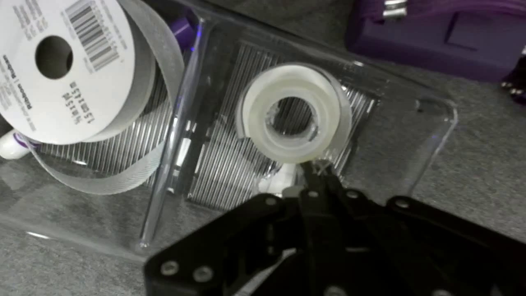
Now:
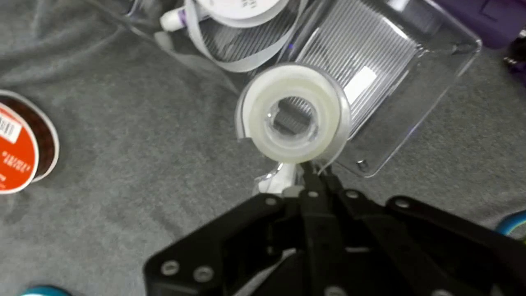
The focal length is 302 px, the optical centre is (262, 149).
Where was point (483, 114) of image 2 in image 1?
[489, 159]
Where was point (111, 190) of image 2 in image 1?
out of view
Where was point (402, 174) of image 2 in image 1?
hidden
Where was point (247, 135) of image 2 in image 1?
moved
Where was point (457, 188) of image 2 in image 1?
hidden
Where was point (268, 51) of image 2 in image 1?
[156, 154]
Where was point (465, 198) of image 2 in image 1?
hidden
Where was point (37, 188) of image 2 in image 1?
out of view
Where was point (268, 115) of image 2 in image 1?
moved
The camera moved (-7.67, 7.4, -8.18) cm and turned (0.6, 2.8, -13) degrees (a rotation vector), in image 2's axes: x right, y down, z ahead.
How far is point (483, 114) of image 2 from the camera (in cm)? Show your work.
Same point in image 1: (489, 159)
Lens distortion: small
Corrected for the turn = (489, 159) rotated by (-0.6, -2.8, 13) degrees = (459, 209)
Parallax in y = 209 - 114 = 95 px
Pixels from centre = 209 - 149 = 60 px
Depth = (focal length * move down - pixels from centre * move ahead) / parallax = (302 * 7.4 - 60 * (-8.18)) / 95 = (2234.8 - (-490.8)) / 95 = 2725.6 / 95 = 28.7 cm
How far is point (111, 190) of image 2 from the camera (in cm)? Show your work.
Same point in image 1: out of view, so can't triangulate
Estimated depth: about 32.3 cm
